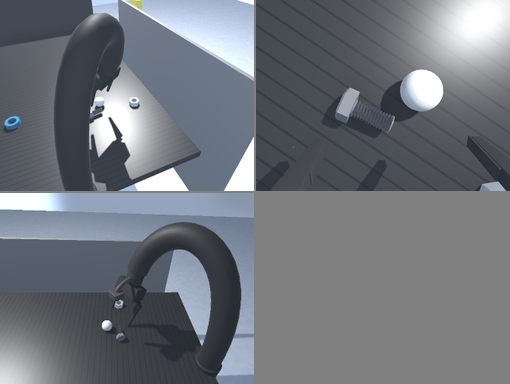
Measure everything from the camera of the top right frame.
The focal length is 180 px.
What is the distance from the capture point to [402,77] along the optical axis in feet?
0.69

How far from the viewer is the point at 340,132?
0.671ft

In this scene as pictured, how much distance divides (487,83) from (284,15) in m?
0.25

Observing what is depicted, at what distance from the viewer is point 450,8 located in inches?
8.48

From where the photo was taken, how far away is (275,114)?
0.653 ft

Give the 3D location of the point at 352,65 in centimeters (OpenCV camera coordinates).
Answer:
(-3.5, -3.4, 20.6)

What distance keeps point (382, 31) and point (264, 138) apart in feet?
0.59

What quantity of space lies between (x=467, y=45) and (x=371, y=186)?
19.6 cm

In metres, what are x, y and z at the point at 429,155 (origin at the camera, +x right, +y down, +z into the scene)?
(0.053, 0.068, 0.212)

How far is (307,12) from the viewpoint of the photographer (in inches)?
7.98

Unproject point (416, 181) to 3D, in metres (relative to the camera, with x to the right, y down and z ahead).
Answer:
(0.037, 0.096, 0.210)

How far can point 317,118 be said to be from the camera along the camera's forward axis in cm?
20.3

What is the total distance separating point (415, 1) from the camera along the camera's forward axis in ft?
0.70

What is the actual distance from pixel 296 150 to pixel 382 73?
13.0 centimetres

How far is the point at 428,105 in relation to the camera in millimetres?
174

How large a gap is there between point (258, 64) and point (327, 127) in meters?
0.11

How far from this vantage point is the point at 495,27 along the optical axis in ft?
0.72
